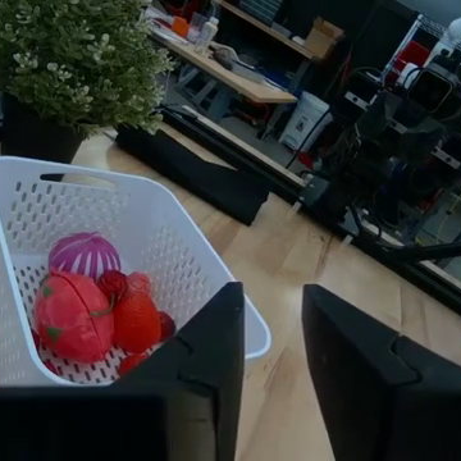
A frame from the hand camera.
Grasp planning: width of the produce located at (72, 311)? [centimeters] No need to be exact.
~5 cm
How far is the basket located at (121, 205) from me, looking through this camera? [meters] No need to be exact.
~0.36 m
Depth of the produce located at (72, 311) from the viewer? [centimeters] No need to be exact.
~26 cm
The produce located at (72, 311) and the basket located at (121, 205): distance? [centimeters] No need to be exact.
~12 cm
